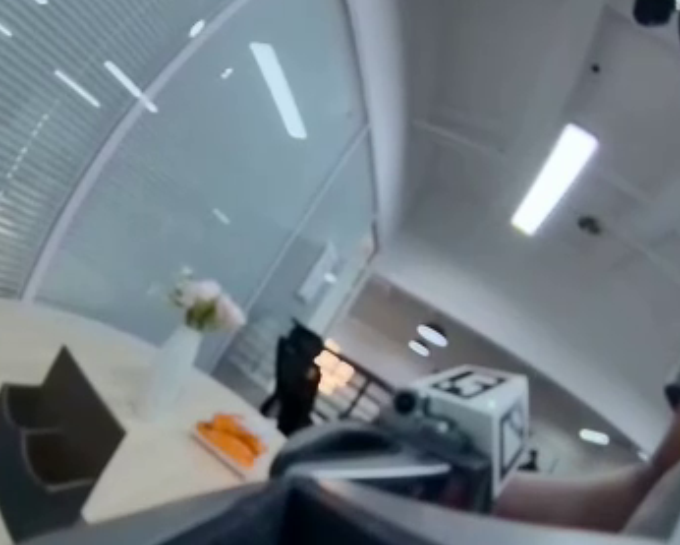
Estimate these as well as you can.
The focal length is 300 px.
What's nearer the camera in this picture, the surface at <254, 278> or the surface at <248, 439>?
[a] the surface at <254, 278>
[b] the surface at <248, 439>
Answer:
[b] the surface at <248, 439>
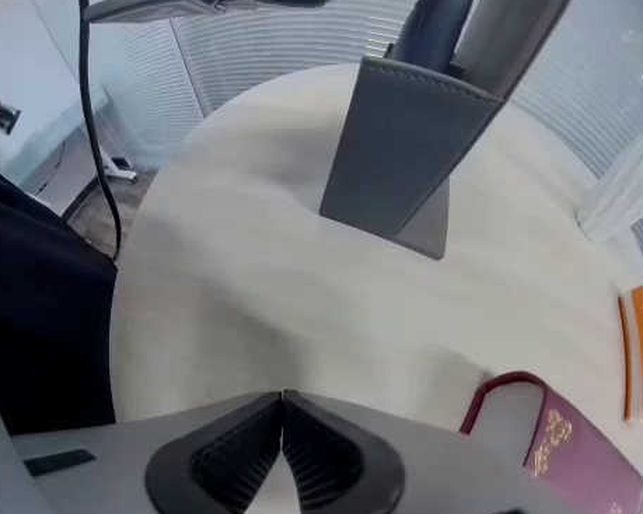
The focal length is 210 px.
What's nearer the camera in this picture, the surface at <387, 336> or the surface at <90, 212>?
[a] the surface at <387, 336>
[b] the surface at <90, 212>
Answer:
[a] the surface at <387, 336>
